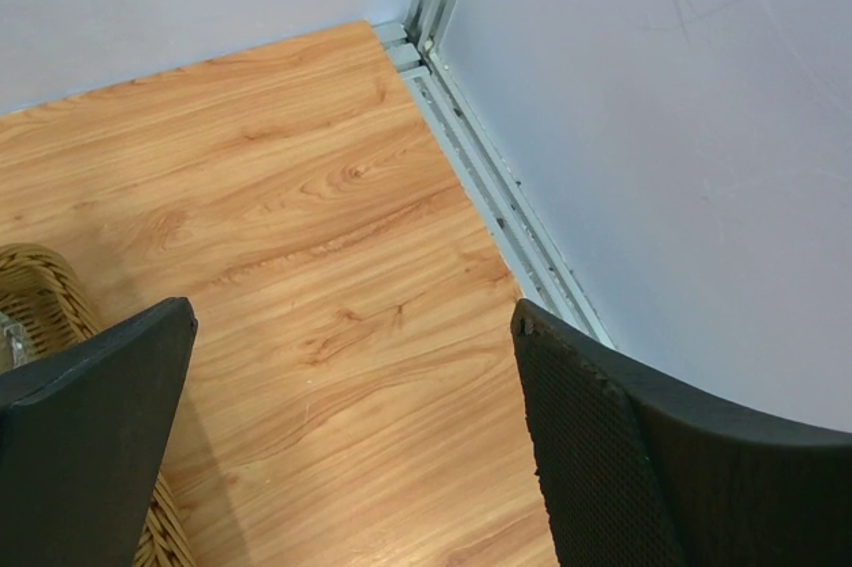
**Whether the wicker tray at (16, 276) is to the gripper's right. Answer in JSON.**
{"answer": false}

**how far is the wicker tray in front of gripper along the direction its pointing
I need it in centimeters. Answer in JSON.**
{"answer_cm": 14.3}

